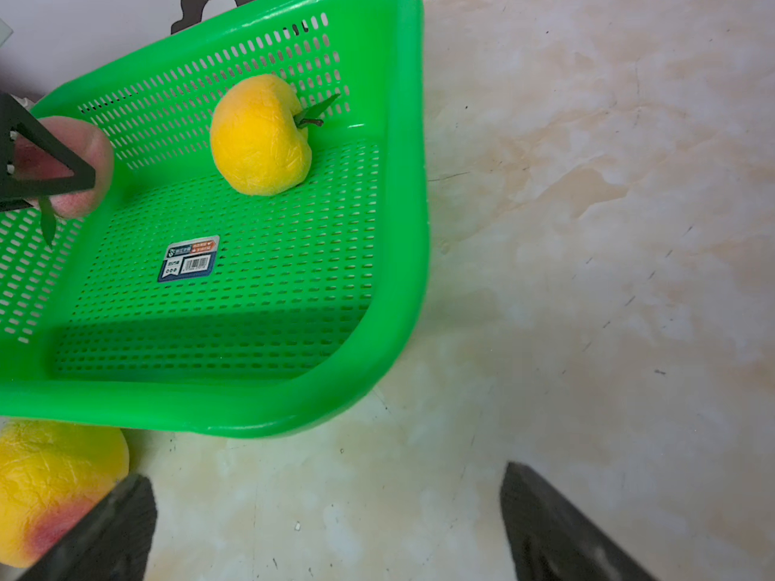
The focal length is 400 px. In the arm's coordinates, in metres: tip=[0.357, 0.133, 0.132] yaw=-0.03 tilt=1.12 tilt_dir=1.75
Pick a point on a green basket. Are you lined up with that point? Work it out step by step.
Green basket: pixel (30, 329)
Where the gripper would land if lowered straight down: (430, 533)
Offset right in the picture ≈ -0.308 m
Offset up in the picture ≈ 0.136 m
Picture right, in the arm's axes = (cos(yaw), sin(yaw)) = (cos(-0.03), sin(-0.03)) = (1.000, -0.030)
Picture up, in the arm's axes = (-sin(yaw), cos(yaw)) = (0.030, 1.000)
Move = offset right × picture right + offset up × picture up = -0.308 × (1.000, -0.030) + 0.136 × (0.030, 1.000) = (-0.304, 0.145) m
Target = tip + move = (0.357, 0.133) + (-0.304, 0.145) = (0.053, 0.278) m
Length of the move = √((-0.304)² + 0.145²) = 0.337 m
Lined up (within 0.02 m)? 0.337 ≥ 0.02, so no
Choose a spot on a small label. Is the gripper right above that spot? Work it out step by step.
Small label: pixel (190, 257)
Where the gripper would land if lowered straight down: (430, 533)
Offset right in the picture ≈ -0.167 m
Offset up in the picture ≈ 0.180 m
Picture right, in the arm's axes = (cos(yaw), sin(yaw)) = (cos(-0.03), sin(-0.03)) = (1.000, -0.030)
Picture up, in the arm's axes = (-sin(yaw), cos(yaw)) = (0.030, 1.000)
Move = offset right × picture right + offset up × picture up = -0.167 × (1.000, -0.030) + 0.180 × (0.030, 1.000) = (-0.162, 0.185) m
Target = tip + move = (0.357, 0.133) + (-0.162, 0.185) = (0.195, 0.318) m
Length of the move = √((-0.162)² + 0.185²) = 0.246 m
Lined up (within 0.02 m)? 0.246 ≥ 0.02, so no
